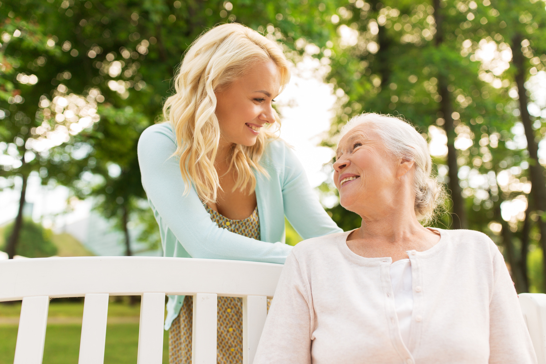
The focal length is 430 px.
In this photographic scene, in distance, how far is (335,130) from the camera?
10891mm

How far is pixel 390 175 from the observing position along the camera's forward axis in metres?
1.68

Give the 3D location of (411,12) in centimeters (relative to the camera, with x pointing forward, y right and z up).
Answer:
(1157, 373, 458)

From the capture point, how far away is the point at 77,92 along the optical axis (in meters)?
8.10

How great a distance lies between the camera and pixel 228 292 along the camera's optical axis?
4.85ft

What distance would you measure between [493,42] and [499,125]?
11.2ft

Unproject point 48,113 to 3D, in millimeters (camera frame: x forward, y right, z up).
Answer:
(5480, -2866, 874)

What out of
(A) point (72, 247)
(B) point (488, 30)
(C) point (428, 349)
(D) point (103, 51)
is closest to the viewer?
(C) point (428, 349)

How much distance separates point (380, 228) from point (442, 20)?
982cm

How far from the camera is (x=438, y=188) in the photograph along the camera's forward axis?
6.17 ft

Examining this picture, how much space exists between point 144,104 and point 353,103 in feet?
15.8

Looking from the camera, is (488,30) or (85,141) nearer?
(85,141)

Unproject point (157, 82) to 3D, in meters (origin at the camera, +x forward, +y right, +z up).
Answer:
(6.69, -1.80, 1.56)

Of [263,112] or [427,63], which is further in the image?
[427,63]

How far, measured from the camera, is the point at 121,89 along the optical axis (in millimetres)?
8961

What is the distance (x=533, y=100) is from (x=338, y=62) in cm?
687

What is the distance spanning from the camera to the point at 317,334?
140 centimetres

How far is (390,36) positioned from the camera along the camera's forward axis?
11.7m

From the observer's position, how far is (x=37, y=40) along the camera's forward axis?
5.06 meters

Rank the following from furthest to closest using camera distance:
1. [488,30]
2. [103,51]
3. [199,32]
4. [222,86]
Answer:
[488,30] → [103,51] → [199,32] → [222,86]

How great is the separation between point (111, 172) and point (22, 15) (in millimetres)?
4633

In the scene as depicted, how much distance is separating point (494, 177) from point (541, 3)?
292 inches

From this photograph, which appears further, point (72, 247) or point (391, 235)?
point (72, 247)
